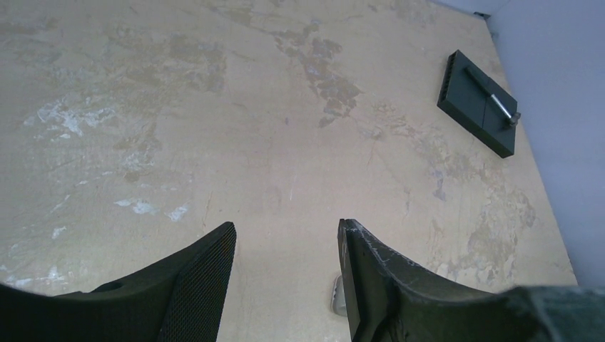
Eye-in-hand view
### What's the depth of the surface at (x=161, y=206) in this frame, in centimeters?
Roughly 33.4 cm from the viewpoint.

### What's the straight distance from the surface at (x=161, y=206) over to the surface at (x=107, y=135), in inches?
Around 3.9 in.

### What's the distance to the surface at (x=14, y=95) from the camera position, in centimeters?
The camera is 30.4 cm from the surface at (x=14, y=95).

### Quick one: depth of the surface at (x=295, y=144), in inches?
Roughly 17.0 in.

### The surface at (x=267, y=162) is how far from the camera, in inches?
About 16.0 in from the camera.

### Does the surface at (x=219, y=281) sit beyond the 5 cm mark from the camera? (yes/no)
Yes

